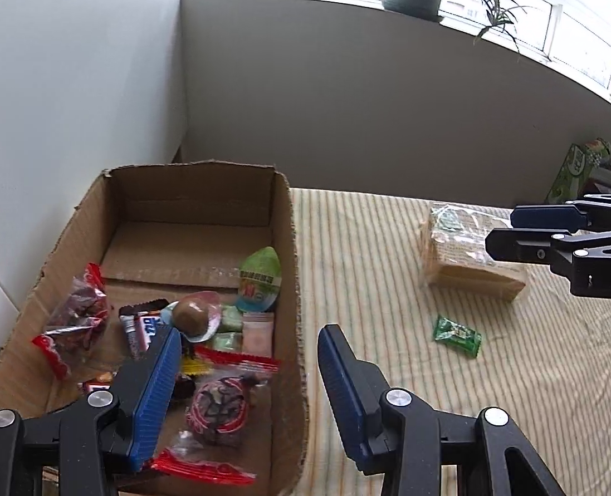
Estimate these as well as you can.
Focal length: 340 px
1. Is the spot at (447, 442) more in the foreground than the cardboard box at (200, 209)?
Yes
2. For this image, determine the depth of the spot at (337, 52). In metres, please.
0.631
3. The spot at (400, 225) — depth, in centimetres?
35.3
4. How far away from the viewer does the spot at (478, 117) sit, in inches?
29.3
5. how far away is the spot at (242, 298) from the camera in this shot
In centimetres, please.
24.9
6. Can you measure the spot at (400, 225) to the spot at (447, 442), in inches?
11.8
